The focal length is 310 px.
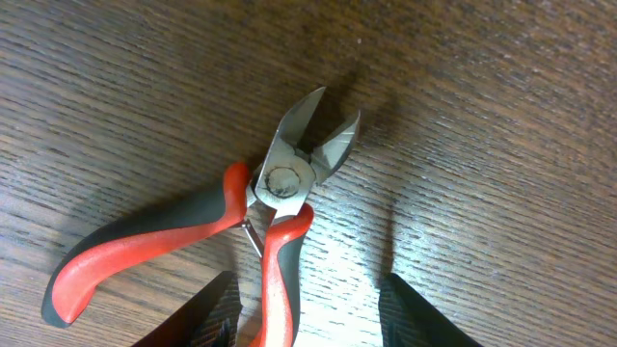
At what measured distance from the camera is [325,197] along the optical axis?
0.09 m

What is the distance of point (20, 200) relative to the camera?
8.9 centimetres

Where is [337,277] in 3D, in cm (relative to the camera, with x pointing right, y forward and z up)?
(1.0, 9.9, -3.3)

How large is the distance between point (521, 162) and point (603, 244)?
0.04m

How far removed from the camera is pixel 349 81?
0.07 metres

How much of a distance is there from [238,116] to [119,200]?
0.145 ft

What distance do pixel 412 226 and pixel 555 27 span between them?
0.06 meters

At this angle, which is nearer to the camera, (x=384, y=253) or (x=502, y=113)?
(x=502, y=113)

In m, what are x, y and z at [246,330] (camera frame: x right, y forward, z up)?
(-0.021, 0.112, -0.057)

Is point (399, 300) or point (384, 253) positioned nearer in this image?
point (399, 300)

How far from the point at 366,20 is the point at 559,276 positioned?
0.319 feet

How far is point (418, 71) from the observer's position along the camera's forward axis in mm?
70

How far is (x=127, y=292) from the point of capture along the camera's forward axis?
10.5 cm

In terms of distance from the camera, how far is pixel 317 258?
0.10 meters

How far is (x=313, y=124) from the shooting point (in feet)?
0.25

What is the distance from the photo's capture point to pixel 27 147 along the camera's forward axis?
0.08 meters

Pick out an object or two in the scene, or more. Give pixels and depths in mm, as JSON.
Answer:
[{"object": "cutters", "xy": [281, 183], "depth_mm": 74}]
